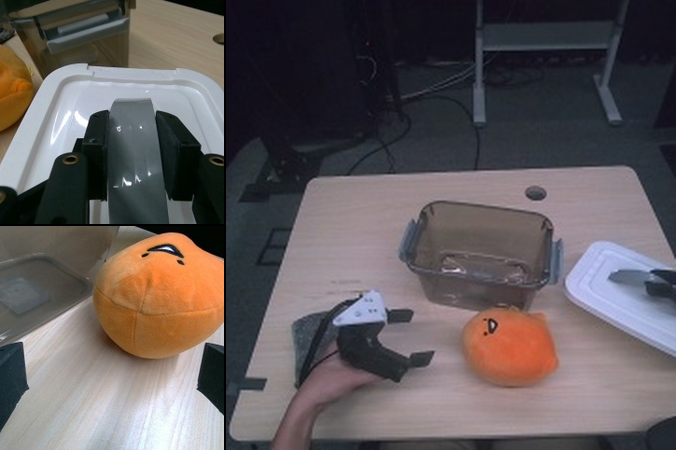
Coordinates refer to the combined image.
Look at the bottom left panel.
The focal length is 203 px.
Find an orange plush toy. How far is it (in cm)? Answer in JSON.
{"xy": [164, 296], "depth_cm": 13.9}
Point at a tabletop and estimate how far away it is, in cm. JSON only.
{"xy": [83, 398], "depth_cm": 17.4}
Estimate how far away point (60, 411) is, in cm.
16.3
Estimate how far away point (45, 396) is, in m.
0.170
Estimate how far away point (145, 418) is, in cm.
17.1
